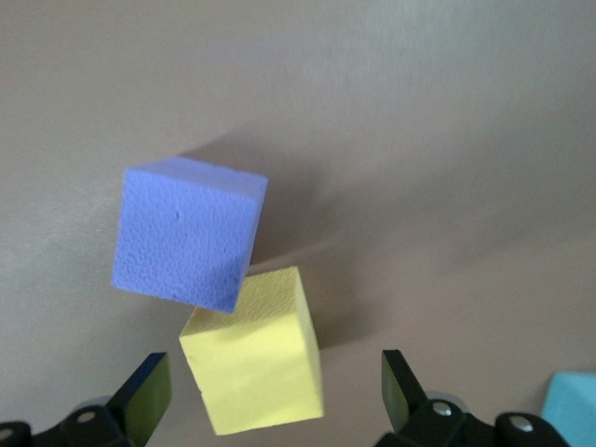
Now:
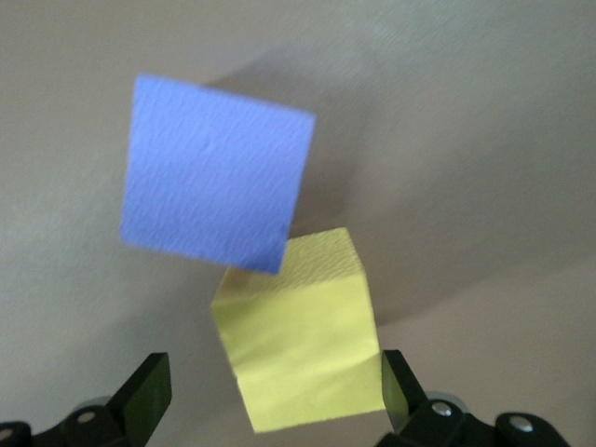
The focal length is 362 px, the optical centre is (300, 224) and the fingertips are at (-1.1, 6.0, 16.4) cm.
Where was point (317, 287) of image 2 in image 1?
[261, 322]
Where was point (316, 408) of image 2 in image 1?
[264, 416]
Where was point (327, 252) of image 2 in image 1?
[276, 291]
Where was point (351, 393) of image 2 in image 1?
[292, 405]
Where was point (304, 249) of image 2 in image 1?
[261, 286]
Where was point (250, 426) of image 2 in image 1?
[213, 429]
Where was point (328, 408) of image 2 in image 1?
[274, 416]
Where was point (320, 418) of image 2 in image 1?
[268, 424]
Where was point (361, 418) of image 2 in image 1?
[303, 424]
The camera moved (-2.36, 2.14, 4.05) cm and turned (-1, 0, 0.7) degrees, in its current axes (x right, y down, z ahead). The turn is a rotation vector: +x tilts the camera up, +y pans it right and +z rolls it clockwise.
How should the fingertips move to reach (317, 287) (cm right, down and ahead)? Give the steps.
Match in image 1: (261, 322)
Lens distortion: small
With the camera's turn undone = (261, 322) rotated by (1, 0, -0.7) degrees = (262, 316)
Disparity in x = 262 - 317 = -55 px
Pixels from centre = 262 - 300 = -38 px
Depth = (focal length * move right - pixels from centre * move ahead) / disparity = (362 * (-2.36) - (-38) * 4.05) / (-55) = (-854.32 - (-153.9)) / (-55) = -700.42 / (-55) = 12.7 cm
Right of the camera = (x - centre x) * depth / focal length = (317 - 300) * 12.7 / 362 = 0.6 cm
Down from the camera = (y - centre y) * depth / focal length = (287 - 224) * 12.7 / 362 = 2.2 cm
Offset = (right, down, depth) - fingertips = (0.6, 2.2, 12.7) - (-1.1, 6.0, 16.4) = (1.7, -3.8, -3.7) cm
Is that point where the fingertips would close? no
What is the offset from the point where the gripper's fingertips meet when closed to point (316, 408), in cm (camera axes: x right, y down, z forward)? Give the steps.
Match in image 1: (264, 416)
Lens distortion: small
With the camera's turn undone = (264, 416) rotated by (1, 0, -0.7) degrees = (267, 408)
Disparity in x = 267 - 316 = -49 px
Pixels from centre = 267 - 300 = -33 px
Depth = (focal length * move right - pixels from centre * move ahead) / disparity = (362 * (-2.36) - (-33) * 4.05) / (-49) = (-854.32 - (-133.65)) / (-49) = -720.67 / (-49) = 14.7 cm
Right of the camera = (x - centre x) * depth / focal length = (316 - 300) * 14.7 / 362 = 0.6 cm
Down from the camera = (y - centre y) * depth / focal length = (408 - 224) * 14.7 / 362 = 7.5 cm
Offset = (right, down, depth) - fingertips = (0.6, 7.5, 14.7) - (-1.1, 6.0, 16.4) = (1.7, 1.5, -1.7) cm
Is that point where the fingertips would close? maybe
